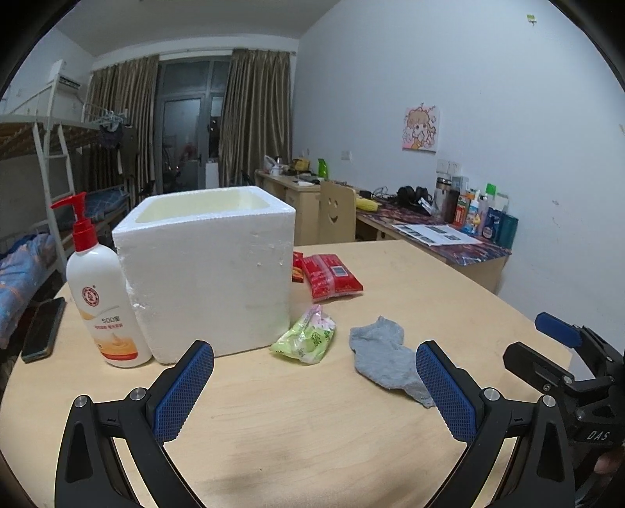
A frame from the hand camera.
What's the z-distance of the cluttered desk @ column 449, row 235 from the camera (metres)?
0.815m

In this picture, how far from the camera is the wooden table @ column 313, row 430 (metres)?
0.184m

depth from camera for the surface at column 390, row 186
Report lengths in metres.
1.568m

How far away from the viewer does the green tissue pack @ column 307, row 336 sit (metres)?
0.258m

Looking at this photo, what's the depth of the surface at column 357, row 126 (metres)?
1.773m

Depth of the open white foam box @ column 211, row 266 from the viewer (metres)?
0.202m

What's the distance to the red wet-wipe pack @ column 332, row 276 from the camera position (metres)?
0.378m

